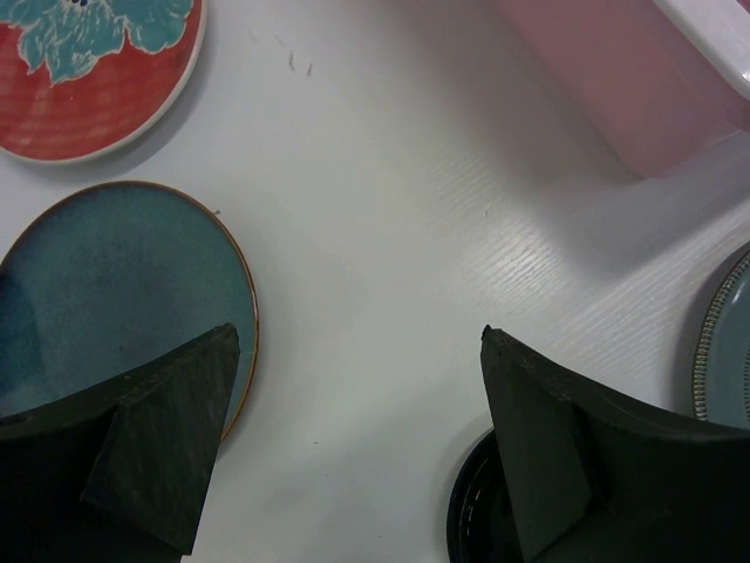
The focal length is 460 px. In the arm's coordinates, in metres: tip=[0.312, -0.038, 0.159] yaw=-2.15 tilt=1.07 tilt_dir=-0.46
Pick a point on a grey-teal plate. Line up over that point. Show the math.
Grey-teal plate: at (722, 354)
Where the gripper would land: (420, 352)
Error right in the picture ≈ 0.167 m
Error up in the picture ≈ -0.005 m
Picture right, in the arm's axes = (cos(yaw), sin(yaw)) = (cos(-2.15), sin(-2.15)) = (-0.547, -0.837)
Picture up, in the arm's axes = (-sin(yaw), cos(yaw)) = (0.837, -0.547)
Move = error right × picture right + error up × picture up = 0.167 × (-0.547, -0.837) + (-0.005) × (0.837, -0.547) = (-0.096, -0.137) m
Goal = tip + move = (0.312, -0.038) + (-0.096, -0.137) = (0.216, -0.175) m
Distance to move = √((-0.096)² + (-0.137)²) = 0.167 m
Already lined up (within 0.02 m)? 0.167 ≥ 0.02, so no
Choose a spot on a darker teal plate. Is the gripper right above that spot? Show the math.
Darker teal plate: at (129, 269)
Where the gripper would land: (420, 352)
Error right in the picture ≈ -0.208 m
Error up in the picture ≈ 0.062 m
Picture right, in the arm's axes = (cos(yaw), sin(yaw)) = (cos(-2.15), sin(-2.15)) = (-0.547, -0.837)
Picture up, in the arm's axes = (-sin(yaw), cos(yaw)) = (0.837, -0.547)
Move = error right × picture right + error up × picture up = -0.208 × (-0.547, -0.837) + 0.062 × (0.837, -0.547) = (0.166, 0.140) m
Goal = tip + move = (0.312, -0.038) + (0.166, 0.140) = (0.478, 0.102) m
Distance to move = √(0.166² + 0.140²) = 0.217 m
Lined up (within 0.02 m)? 0.217 ≥ 0.02, so no
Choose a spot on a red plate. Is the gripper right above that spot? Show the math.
Red plate: at (91, 69)
Where the gripper would land: (420, 352)
Error right in the picture ≈ -0.249 m
Error up in the picture ≈ 0.222 m
Picture right, in the arm's axes = (cos(yaw), sin(yaw)) = (cos(-2.15), sin(-2.15)) = (-0.547, -0.837)
Picture up, in the arm's axes = (-sin(yaw), cos(yaw)) = (0.837, -0.547)
Move = error right × picture right + error up × picture up = -0.249 × (-0.547, -0.837) + 0.222 × (0.837, -0.547) = (0.322, 0.087) m
Goal = tip + move = (0.312, -0.038) + (0.322, 0.087) = (0.634, 0.049) m
Distance to move = √(0.322² + 0.087²) = 0.334 m
Lined up (within 0.02 m)? 0.334 ≥ 0.02, so no
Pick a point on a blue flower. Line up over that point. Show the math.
Blue flower: at (68, 34)
Where the gripper would land: (420, 352)
Error right in the picture ≈ -0.272 m
Error up in the picture ≈ 0.256 m
Picture right, in the arm's axes = (cos(yaw), sin(yaw)) = (cos(-2.15), sin(-2.15)) = (-0.547, -0.837)
Picture up, in the arm's axes = (-sin(yaw), cos(yaw)) = (0.837, -0.547)
Move = error right × picture right + error up × picture up = -0.272 × (-0.547, -0.837) + 0.256 × (0.837, -0.547) = (0.363, 0.088) m
Goal = tip + move = (0.312, -0.038) + (0.363, 0.088) = (0.675, 0.050) m
Distance to move = √(0.363² + 0.088²) = 0.374 m
Already lined up (within 0.02 m)? 0.374 ≥ 0.02, so no
